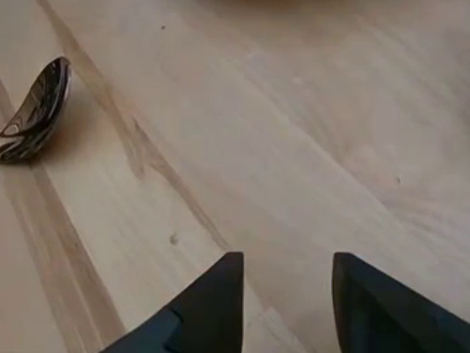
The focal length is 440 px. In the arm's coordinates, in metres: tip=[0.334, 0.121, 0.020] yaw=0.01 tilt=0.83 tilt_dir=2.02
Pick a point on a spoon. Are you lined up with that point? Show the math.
Spoon: pixel (23, 136)
Spot straight below the gripper: (323, 283)
Offset right in the picture ≈ -0.134 m
Offset up in the picture ≈ 0.074 m
Picture right, in the arm's axes = (cos(yaw), sin(yaw)) = (cos(0.01), sin(0.01)) = (1.000, 0.010)
Picture up, in the arm's axes = (-sin(yaw), cos(yaw)) = (-0.010, 1.000)
Move = offset right × picture right + offset up × picture up = -0.134 × (1.000, 0.010) + 0.074 × (-0.010, 1.000) = (-0.135, 0.073) m
Goal = tip + move = (0.334, 0.121) + (-0.135, 0.073) = (0.199, 0.194) m
Distance to move = √((-0.135)² + 0.073²) = 0.153 m
Lined up (within 0.02 m)? 0.153 ≥ 0.02, so no
